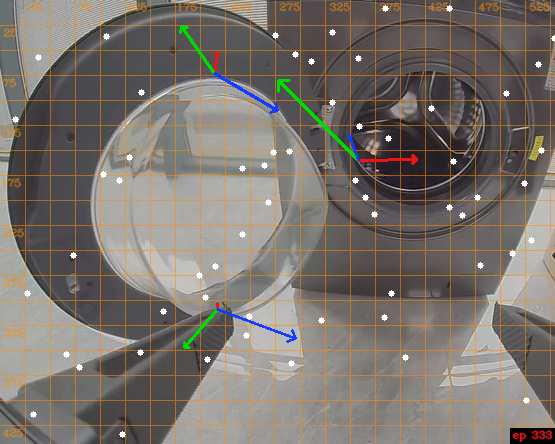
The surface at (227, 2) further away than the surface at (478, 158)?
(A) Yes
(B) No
(A) Yes
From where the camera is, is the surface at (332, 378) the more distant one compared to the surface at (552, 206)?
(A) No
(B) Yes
(A) No
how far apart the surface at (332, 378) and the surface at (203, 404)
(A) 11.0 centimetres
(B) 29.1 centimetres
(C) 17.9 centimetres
(B) 29.1 centimetres
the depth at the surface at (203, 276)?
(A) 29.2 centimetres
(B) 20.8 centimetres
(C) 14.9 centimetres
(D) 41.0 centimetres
(D) 41.0 centimetres
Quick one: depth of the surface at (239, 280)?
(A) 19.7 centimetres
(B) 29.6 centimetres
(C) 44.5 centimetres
(C) 44.5 centimetres
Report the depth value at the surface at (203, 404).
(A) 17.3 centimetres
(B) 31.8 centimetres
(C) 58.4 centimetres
(C) 58.4 centimetres
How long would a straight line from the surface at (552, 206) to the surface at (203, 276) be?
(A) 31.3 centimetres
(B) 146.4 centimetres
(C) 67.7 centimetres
(B) 146.4 centimetres
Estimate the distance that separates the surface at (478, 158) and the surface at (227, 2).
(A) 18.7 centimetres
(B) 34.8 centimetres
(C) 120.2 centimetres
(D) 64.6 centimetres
(C) 120.2 centimetres
